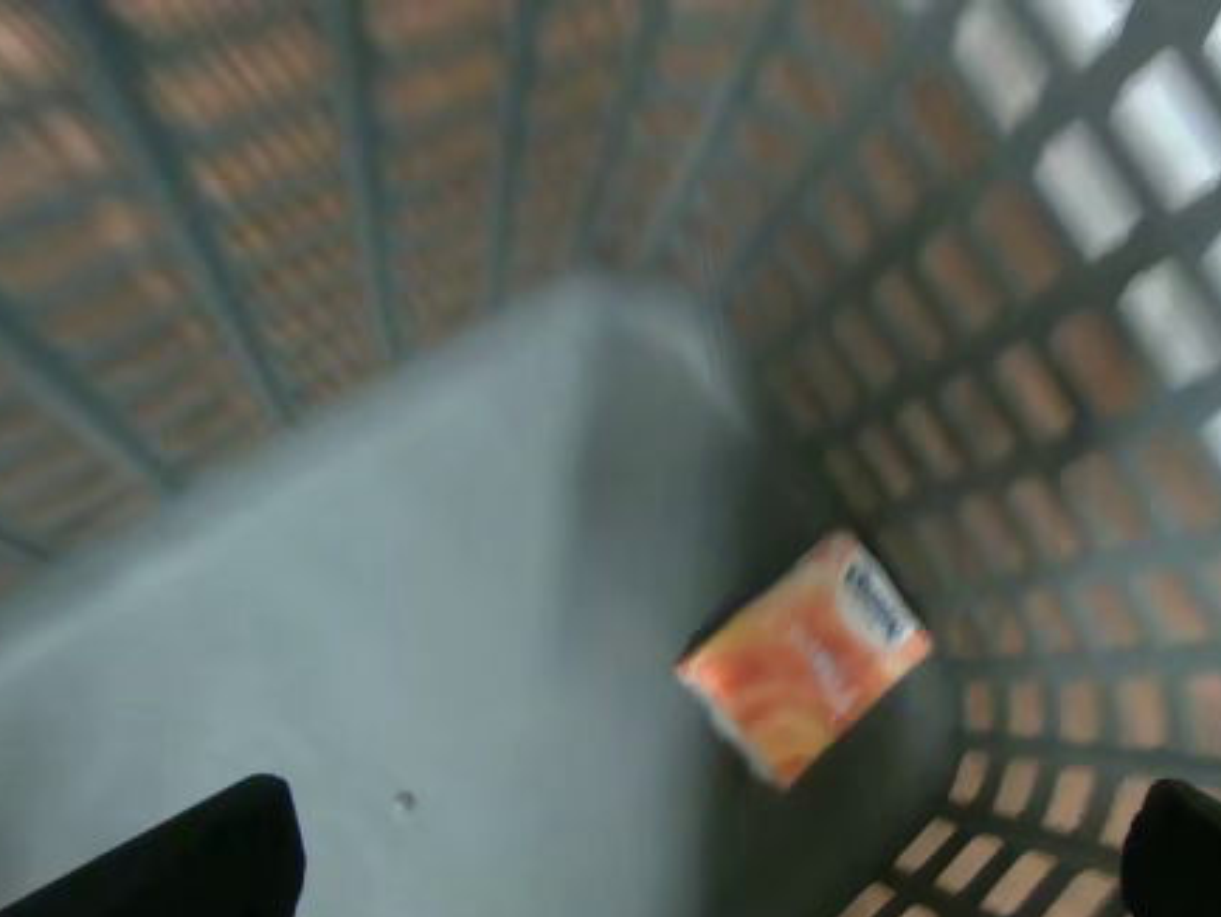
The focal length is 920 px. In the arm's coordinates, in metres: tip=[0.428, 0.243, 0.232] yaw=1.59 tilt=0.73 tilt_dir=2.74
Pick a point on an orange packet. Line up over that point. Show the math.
Orange packet: at (797, 665)
Where the gripper would land: (478, 736)
Offset right in the image ≈ 0.097 m
Offset up in the image ≈ 0.023 m
Image right, in the arm's axes = (cos(yaw), sin(yaw)) = (cos(1.59), sin(1.59)) = (-0.019, 1.000)
Image up, in the arm's axes = (-sin(yaw), cos(yaw)) = (-1.000, -0.019)
Move = offset right × image right + offset up × image up = 0.097 × (-0.019, 1.000) + 0.023 × (-1.000, -0.019) = (-0.025, 0.097) m
New position = tip + move = (0.428, 0.243) + (-0.025, 0.097) = (0.403, 0.340) m
Length of the move = √((-0.025)² + 0.097²) = 0.100 m
Lined up already (within 0.02 m)? 0.100 ≥ 0.02, so no
